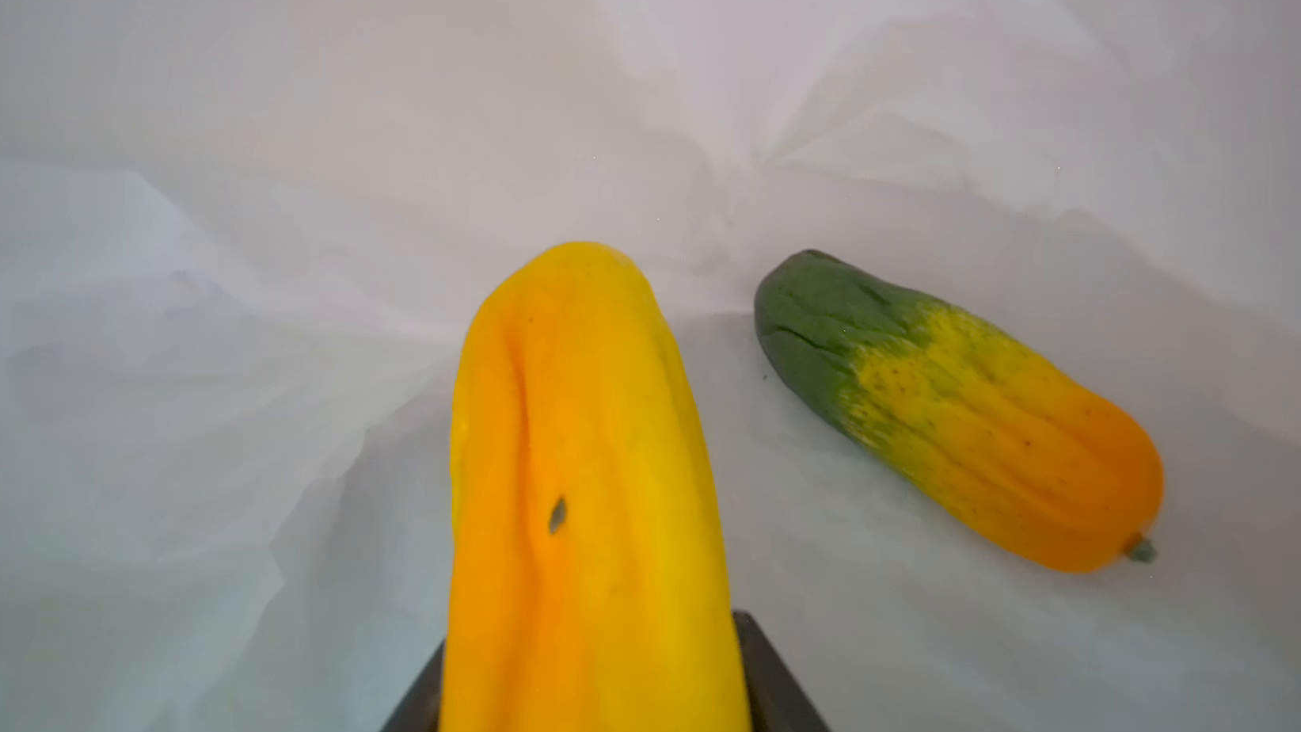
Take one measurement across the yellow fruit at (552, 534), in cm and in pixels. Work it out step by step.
Physical span ≈ 3.9 cm
Edge pixels: (454, 534), (721, 534)
Apparent span = 721 − 454 = 267 px
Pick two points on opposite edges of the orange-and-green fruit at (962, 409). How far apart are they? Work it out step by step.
Physical span ≈ 5.1 cm
Edge pixels: (913, 484), (1011, 337)
Apparent span = √((1011 − 913)² + (484 − 337)²) = 177 px
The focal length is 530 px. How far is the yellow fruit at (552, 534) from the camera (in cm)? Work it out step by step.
Distance = focal length × physical span / apparent span = 530 × 3.9 / 267 = 7.7 cm
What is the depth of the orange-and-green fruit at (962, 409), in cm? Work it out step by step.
Distance = focal length × physical span / apparent span = 530 × 5.1 / 177 = 15.3 cm
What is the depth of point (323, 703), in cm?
18.7
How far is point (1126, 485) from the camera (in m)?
0.138
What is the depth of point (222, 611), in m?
0.229
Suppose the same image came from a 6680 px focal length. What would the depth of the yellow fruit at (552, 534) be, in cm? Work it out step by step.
Distance = focal length × physical span / apparent span = 6680 × 3.9 / 267 = 97.6 cm
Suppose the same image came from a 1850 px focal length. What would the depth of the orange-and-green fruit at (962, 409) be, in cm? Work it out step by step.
Distance = focal length × physical span / apparent span = 1850 × 5.1 / 177 = 53.3 cm
